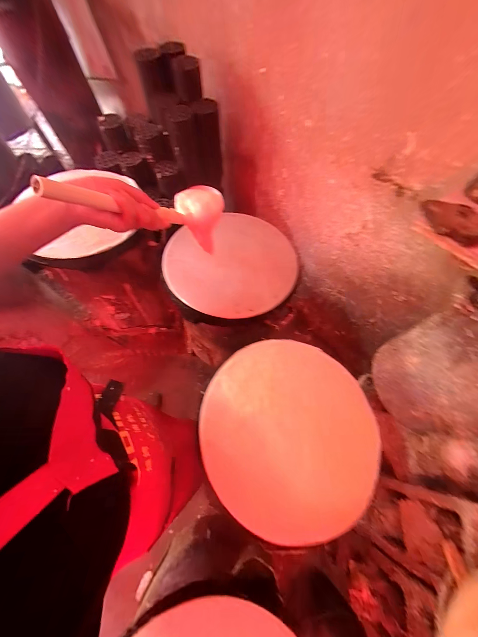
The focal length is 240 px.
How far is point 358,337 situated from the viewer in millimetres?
1248

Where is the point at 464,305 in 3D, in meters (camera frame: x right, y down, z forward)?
(0.534, -0.030, 0.565)

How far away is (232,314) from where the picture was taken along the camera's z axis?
0.60 m

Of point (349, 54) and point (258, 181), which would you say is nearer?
point (349, 54)

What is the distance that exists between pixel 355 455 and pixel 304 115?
1.02m

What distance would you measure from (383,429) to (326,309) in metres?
0.65

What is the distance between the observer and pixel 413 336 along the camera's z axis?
72.7 centimetres

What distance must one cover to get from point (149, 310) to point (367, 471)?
0.90 meters

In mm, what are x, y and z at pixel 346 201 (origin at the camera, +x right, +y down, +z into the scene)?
(402, -440, 894)

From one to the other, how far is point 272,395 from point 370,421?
0.739 feet

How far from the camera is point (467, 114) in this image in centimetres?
56.9

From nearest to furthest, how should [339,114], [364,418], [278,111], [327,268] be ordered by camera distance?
[364,418], [339,114], [278,111], [327,268]

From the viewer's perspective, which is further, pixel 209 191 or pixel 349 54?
pixel 349 54

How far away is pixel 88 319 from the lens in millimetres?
1405

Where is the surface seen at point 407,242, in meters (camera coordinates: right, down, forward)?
(0.581, -0.262, 0.822)

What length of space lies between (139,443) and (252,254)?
54.4cm

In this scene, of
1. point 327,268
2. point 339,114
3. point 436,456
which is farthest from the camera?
point 327,268

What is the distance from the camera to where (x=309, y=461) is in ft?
1.53

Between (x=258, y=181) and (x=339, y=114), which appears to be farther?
(x=258, y=181)

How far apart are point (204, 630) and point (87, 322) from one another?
1425mm

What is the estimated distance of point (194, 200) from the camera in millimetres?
479

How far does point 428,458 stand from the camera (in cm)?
66.7

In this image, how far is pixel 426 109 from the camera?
0.62 meters
